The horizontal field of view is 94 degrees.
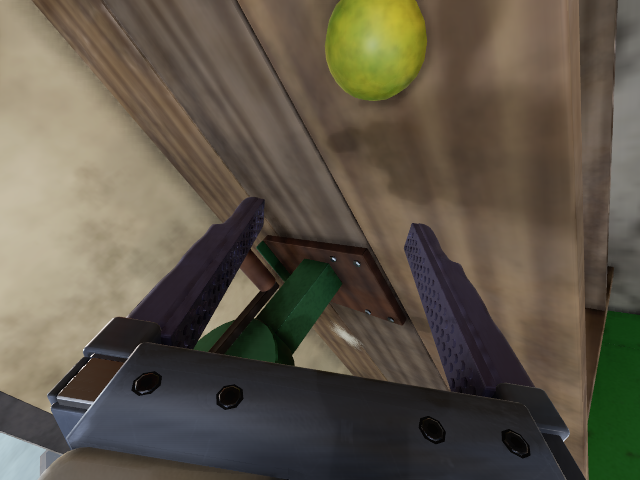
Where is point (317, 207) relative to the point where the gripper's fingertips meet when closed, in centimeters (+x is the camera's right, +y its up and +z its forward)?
(-1.2, 3.4, 22.3)

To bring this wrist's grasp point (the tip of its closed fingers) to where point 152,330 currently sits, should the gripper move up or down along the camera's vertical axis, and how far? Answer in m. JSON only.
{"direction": "down", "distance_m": 0.031}

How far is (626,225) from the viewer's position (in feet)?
3.098

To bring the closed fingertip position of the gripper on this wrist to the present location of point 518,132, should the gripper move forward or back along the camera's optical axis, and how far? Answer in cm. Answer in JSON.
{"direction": "forward", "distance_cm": 2.0}

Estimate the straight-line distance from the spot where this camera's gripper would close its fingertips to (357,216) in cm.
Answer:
19.0

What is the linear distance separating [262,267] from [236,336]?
0.307 feet

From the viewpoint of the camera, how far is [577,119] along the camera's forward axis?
7.02 inches

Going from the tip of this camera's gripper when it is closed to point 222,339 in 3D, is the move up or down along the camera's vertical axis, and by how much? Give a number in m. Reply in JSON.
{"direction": "down", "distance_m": 0.136}

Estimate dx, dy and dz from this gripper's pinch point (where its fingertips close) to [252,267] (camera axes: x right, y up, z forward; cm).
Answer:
(-9.6, -4.5, 21.9)

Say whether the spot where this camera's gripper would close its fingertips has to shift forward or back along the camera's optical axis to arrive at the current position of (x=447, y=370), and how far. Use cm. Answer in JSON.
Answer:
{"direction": "back", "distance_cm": 7.1}

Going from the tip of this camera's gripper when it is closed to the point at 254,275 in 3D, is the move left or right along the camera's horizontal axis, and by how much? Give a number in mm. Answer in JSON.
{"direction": "left", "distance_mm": 95}

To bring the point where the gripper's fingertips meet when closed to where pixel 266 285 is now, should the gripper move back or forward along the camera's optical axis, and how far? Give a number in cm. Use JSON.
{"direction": "forward", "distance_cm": 23.6}

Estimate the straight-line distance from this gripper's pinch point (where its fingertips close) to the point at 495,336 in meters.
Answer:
0.096

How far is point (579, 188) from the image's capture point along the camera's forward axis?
20.5 centimetres

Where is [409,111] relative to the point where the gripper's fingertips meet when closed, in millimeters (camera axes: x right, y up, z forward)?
(57, 86, 53)

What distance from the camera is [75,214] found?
0.527 metres

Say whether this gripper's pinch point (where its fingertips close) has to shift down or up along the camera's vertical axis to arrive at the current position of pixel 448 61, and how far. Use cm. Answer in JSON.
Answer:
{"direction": "up", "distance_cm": 10.0}

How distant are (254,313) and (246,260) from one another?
7.5 cm

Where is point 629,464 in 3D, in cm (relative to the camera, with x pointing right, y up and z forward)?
(90.7, -65.8, 87.5)
